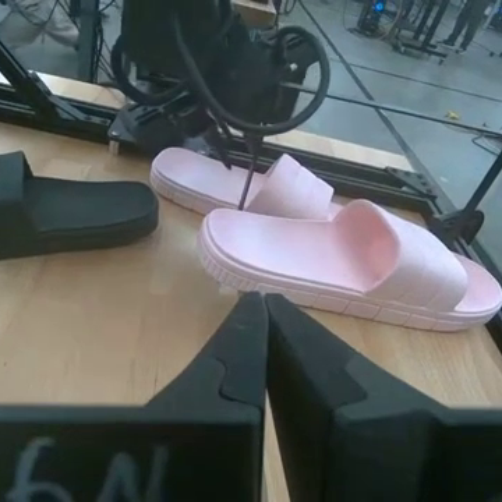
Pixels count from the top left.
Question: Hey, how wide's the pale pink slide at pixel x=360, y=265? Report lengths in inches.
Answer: That'd be about 3.6 in.

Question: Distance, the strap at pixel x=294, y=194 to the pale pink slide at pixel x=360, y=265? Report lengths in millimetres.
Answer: Approximately 136 mm.

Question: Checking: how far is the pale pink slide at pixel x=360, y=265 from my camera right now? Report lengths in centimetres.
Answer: 35.2 cm, roughly.

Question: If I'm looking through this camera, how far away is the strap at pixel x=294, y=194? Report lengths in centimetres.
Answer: About 46.5 cm from the camera.

